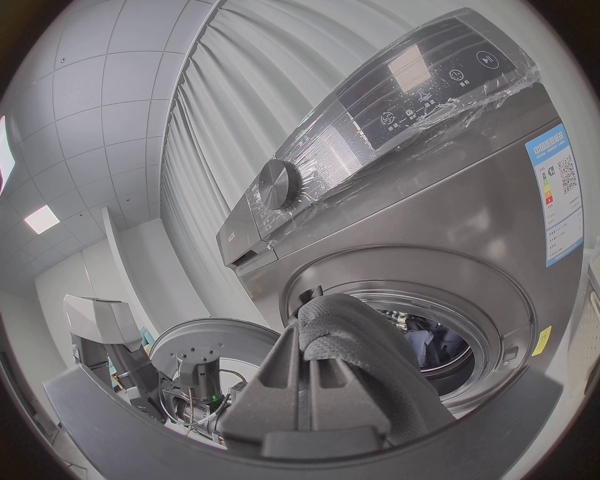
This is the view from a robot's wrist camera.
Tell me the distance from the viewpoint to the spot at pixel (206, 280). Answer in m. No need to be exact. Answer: Approximately 2.38 metres
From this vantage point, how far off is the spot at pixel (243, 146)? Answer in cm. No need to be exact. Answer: Approximately 89 centimetres
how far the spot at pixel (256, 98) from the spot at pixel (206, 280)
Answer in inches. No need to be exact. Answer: Approximately 100 inches
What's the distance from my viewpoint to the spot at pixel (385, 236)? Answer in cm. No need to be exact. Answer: Approximately 14 centimetres
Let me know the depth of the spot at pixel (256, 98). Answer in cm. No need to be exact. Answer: Approximately 75 centimetres
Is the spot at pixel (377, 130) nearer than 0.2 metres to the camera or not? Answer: Yes
